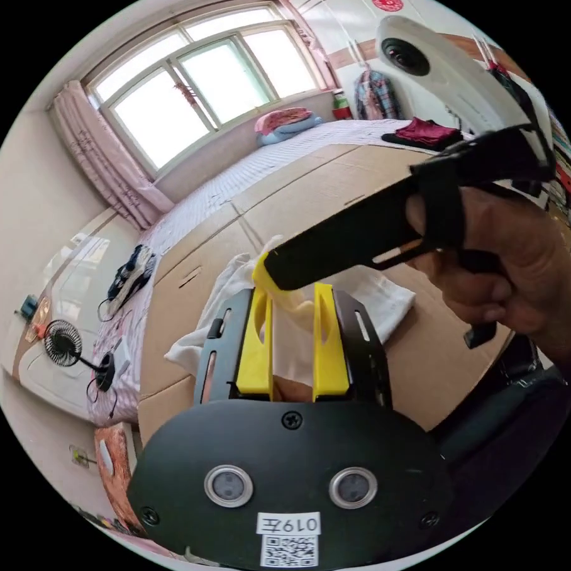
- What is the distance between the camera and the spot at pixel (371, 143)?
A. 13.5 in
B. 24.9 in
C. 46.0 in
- B.
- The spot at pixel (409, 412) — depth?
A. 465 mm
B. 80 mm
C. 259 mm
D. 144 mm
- D.
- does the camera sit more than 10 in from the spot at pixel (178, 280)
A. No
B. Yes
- B.
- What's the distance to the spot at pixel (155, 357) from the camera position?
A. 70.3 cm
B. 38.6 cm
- B.
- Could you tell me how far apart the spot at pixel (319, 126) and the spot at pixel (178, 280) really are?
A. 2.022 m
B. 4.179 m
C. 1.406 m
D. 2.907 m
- A.
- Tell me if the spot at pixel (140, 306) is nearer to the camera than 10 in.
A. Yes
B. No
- B.
